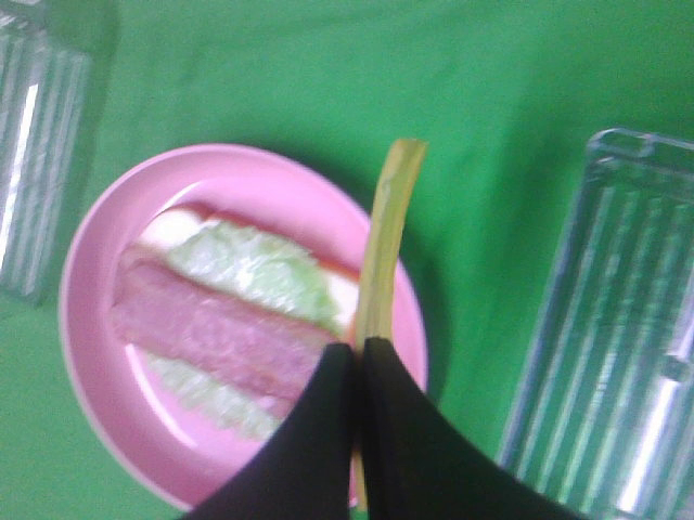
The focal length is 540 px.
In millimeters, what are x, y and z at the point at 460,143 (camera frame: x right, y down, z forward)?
(58, -50, 278)

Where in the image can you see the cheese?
(385,233)

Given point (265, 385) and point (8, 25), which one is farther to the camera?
point (8, 25)

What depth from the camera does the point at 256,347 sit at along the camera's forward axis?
0.910 feet

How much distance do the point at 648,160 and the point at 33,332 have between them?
1.224ft

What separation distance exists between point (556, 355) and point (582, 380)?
17 millimetres

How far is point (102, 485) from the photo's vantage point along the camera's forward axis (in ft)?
1.157

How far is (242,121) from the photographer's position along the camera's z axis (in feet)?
1.010

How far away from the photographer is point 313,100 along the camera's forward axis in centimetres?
29.6

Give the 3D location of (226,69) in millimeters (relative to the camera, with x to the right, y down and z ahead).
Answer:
(-68, -97, 308)

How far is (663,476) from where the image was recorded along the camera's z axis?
26.2cm

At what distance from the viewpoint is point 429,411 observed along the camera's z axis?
0.287 feet

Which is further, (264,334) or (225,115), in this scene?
(225,115)

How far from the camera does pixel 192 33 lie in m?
0.311

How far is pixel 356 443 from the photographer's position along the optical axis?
0.358 ft

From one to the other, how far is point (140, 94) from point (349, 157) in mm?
133

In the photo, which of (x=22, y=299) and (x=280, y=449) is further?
(x=22, y=299)

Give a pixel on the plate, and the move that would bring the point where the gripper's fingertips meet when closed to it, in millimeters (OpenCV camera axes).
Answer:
[98,238], offset (-141, -32, 189)

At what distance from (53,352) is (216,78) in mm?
206
